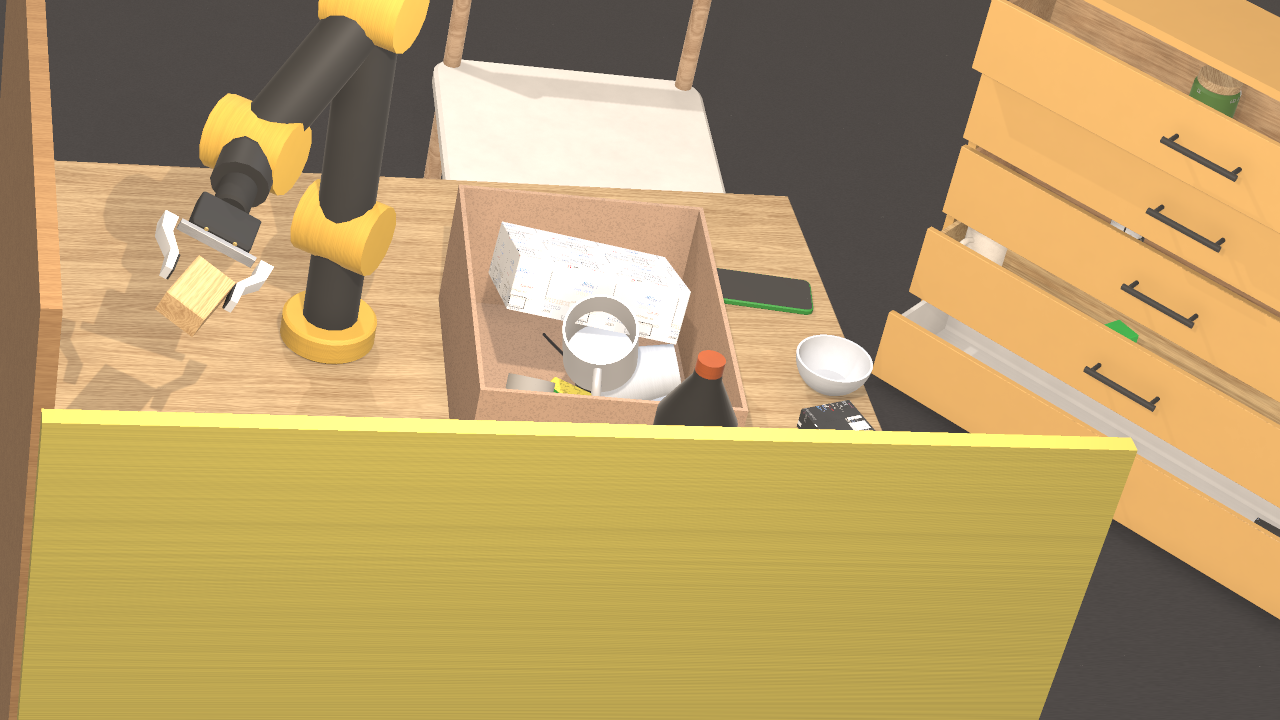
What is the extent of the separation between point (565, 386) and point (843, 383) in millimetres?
348

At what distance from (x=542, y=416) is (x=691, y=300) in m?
0.401

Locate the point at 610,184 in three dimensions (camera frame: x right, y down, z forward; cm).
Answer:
(-4.5, -26.8, 439.5)

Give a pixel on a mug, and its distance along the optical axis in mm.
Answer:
(598, 347), 3307 mm

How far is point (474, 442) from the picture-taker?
2.647 metres

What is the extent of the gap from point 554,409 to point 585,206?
1.315 feet

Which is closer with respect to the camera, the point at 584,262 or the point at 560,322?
the point at 584,262

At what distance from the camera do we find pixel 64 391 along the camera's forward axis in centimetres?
325.5

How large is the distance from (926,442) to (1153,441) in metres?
2.184

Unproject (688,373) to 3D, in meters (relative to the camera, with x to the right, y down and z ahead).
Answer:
(0.059, 0.016, 3.471)

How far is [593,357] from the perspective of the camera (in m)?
3.303

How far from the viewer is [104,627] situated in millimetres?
2700

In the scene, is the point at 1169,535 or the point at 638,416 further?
the point at 1169,535

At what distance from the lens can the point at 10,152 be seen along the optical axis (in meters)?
3.261

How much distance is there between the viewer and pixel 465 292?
129.88 inches

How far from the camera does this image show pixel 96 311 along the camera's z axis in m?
3.385

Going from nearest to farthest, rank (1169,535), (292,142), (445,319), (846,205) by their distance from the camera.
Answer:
1. (292,142)
2. (445,319)
3. (1169,535)
4. (846,205)

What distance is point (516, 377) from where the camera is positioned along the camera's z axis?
10.576ft
